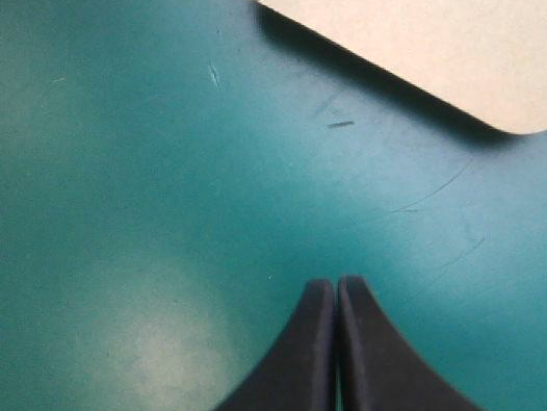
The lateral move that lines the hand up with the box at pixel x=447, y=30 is 42 mm to the right.
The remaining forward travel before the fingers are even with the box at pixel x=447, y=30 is 91 mm.
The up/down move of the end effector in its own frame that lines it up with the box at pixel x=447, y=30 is 57 mm up.
